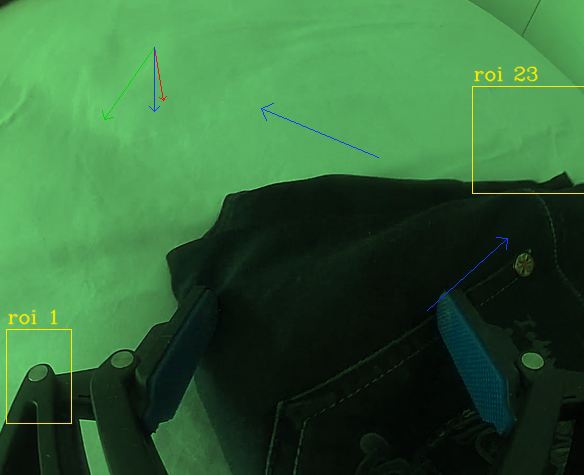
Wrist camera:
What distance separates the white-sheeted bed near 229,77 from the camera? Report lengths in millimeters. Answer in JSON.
{"answer_mm": 210}

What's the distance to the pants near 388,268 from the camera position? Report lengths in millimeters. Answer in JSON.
{"answer_mm": 113}

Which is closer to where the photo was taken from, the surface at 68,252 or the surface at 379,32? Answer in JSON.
{"answer": "surface at 68,252"}

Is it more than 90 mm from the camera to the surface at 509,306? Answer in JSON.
{"answer": true}

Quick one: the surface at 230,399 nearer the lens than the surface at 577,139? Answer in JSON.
{"answer": true}

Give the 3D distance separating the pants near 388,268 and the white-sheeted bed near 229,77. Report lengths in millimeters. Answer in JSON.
{"answer_mm": 176}

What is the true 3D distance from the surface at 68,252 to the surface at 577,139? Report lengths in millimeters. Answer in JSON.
{"answer_mm": 449}

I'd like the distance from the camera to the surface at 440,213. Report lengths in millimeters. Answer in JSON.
{"answer_mm": 125}

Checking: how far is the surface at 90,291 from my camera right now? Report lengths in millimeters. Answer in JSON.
{"answer_mm": 126}

